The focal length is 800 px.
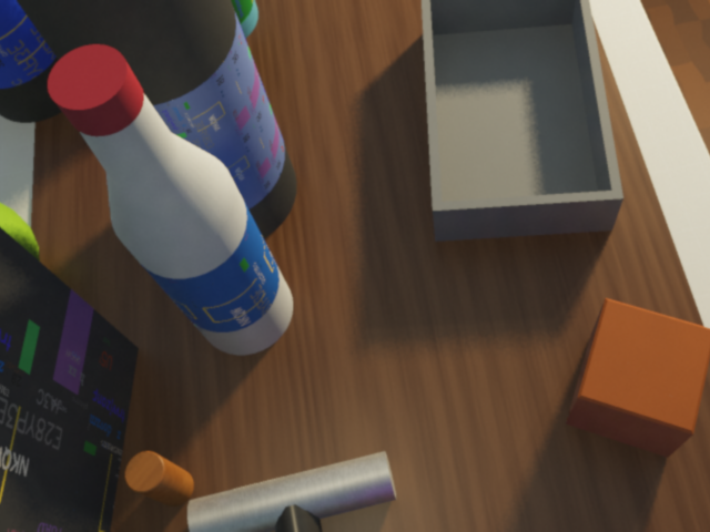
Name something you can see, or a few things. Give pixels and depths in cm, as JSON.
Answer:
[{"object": "block", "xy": [641, 378], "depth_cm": 39.7}, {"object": "cylinder", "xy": [159, 479], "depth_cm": 41.6}, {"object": "bottle", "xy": [174, 206], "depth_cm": 35.1}, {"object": "tray", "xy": [517, 120], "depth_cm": 53.6}]

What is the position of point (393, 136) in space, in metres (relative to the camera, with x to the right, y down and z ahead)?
(0.026, -0.089, 0.547)

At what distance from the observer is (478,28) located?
0.569 metres

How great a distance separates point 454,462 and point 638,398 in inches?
4.39

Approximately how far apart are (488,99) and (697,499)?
287mm

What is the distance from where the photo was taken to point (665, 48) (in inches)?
51.67

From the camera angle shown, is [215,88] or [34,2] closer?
[34,2]

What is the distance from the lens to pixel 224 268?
0.395 m

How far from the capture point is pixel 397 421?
0.462m

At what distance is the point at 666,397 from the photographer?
39.1 cm

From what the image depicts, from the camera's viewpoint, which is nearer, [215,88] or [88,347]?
[215,88]

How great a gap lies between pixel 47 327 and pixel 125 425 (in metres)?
0.109

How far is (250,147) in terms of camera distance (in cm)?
45.0

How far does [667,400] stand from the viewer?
0.390m

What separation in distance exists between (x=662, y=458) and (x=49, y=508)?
0.321 metres

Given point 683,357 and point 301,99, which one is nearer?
point 683,357

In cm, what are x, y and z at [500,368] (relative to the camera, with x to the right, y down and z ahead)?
(8.6, 6.1, 46.8)

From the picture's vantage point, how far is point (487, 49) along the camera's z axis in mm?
565
